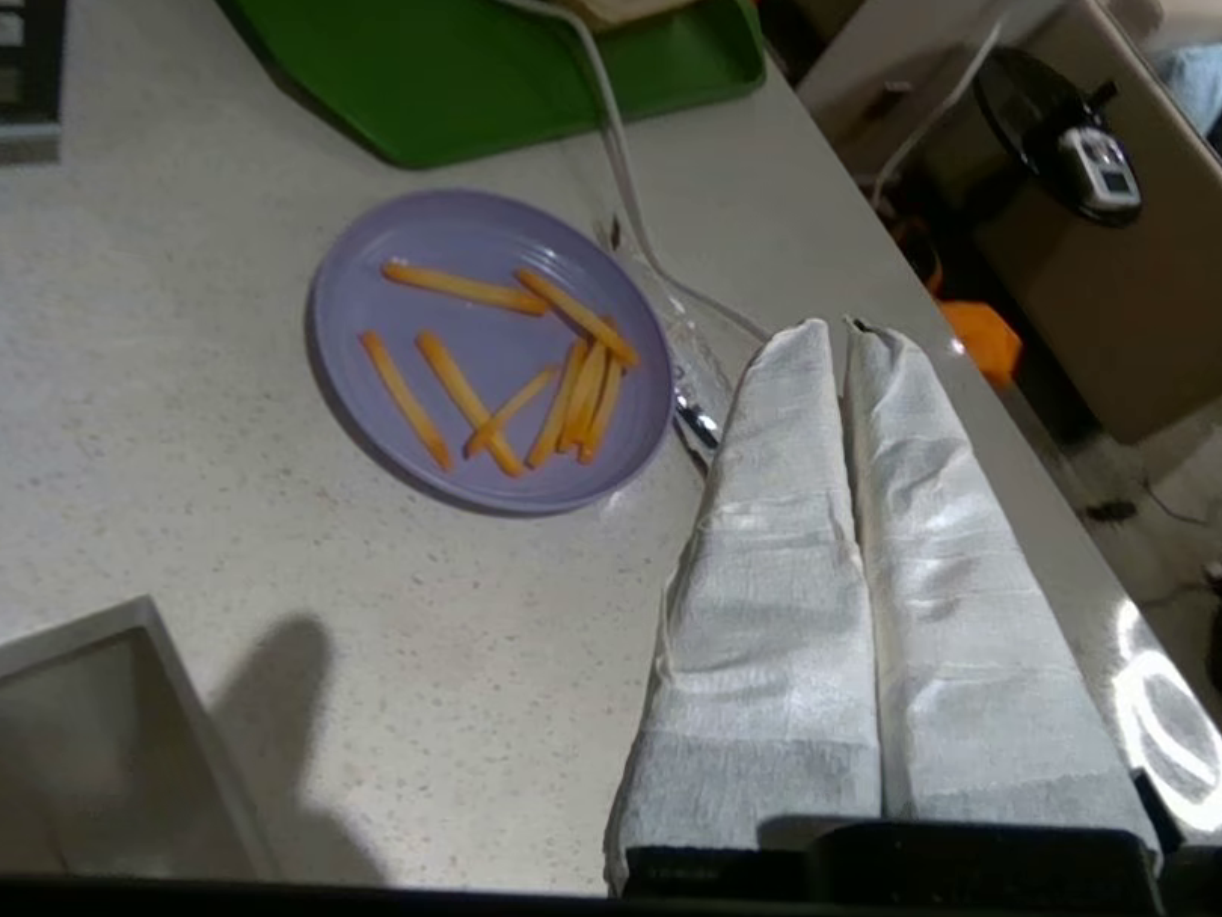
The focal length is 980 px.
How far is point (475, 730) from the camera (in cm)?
42.5
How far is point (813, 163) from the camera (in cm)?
71.6
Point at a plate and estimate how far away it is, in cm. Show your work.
Pixel: (376, 287)
Opposite edges: (335, 243), (643, 465)
Apparent size = √((643 - 335)² + (465 - 243)²) = 380 px
True size ≈ 18.7 cm
Depth = focal length × true size / apparent size = 980 × 18.7 / 380 = 48.2 cm
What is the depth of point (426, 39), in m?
0.580
